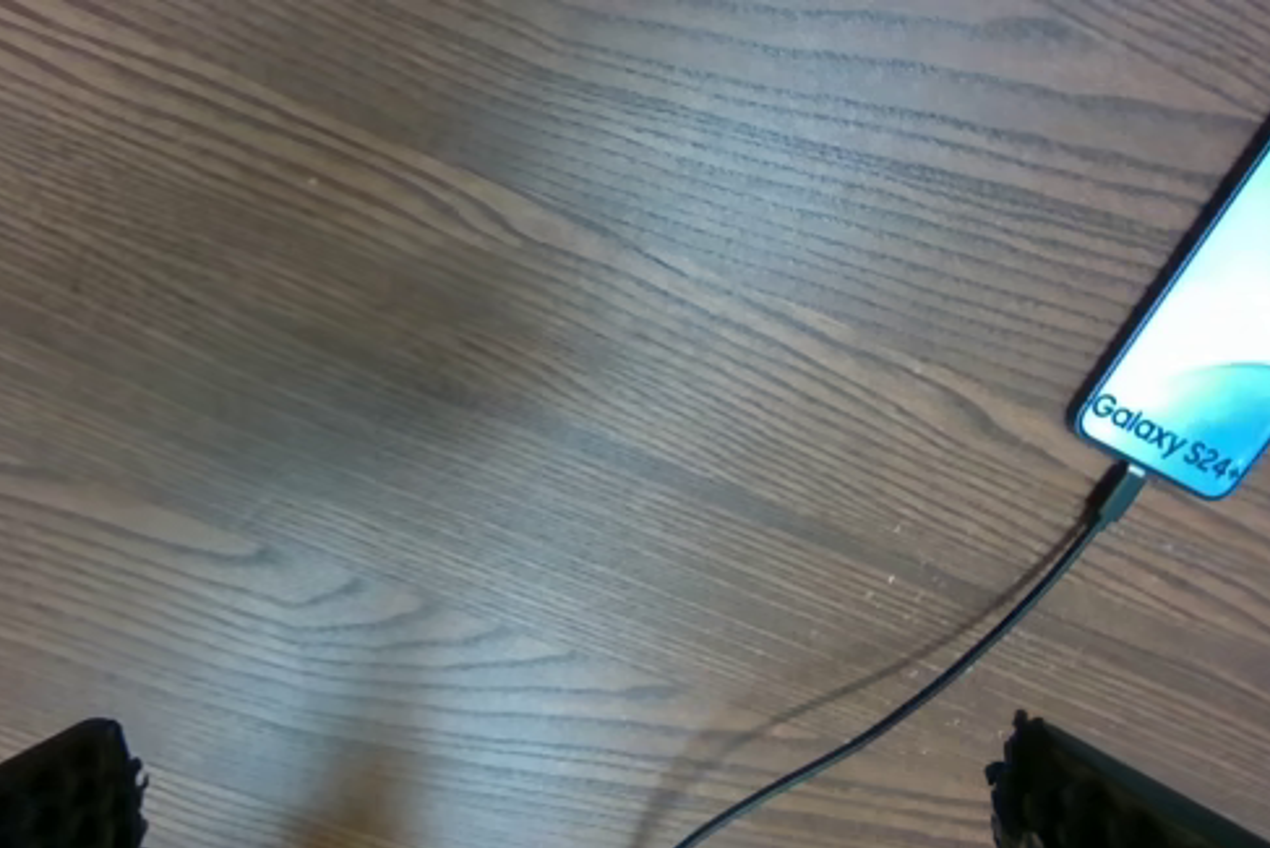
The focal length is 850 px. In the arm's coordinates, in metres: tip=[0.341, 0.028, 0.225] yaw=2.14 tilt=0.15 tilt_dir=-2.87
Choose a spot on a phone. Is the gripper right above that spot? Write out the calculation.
Phone: at (1253, 314)
Spot straight below the gripper: (514, 369)
Gap right in the picture ≈ 0.272 m
Gap up in the picture ≈ 0.026 m
Picture right, in the arm's axes = (cos(yaw), sin(yaw)) = (cos(2.14), sin(2.14)) = (-0.539, 0.842)
Picture up, in the arm's axes = (-sin(yaw), cos(yaw)) = (-0.842, -0.539)
Move = gap right × picture right + gap up × picture up = 0.272 × (-0.539, 0.842) + 0.026 × (-0.842, -0.539) = (-0.169, 0.215) m
New position = tip + move = (0.341, 0.028) + (-0.169, 0.215) = (0.172, 0.243) m
Length of the move = √((-0.169)² + 0.215²) = 0.273 m
Lined up (within 0.02 m)? 0.273 ≥ 0.02, so no
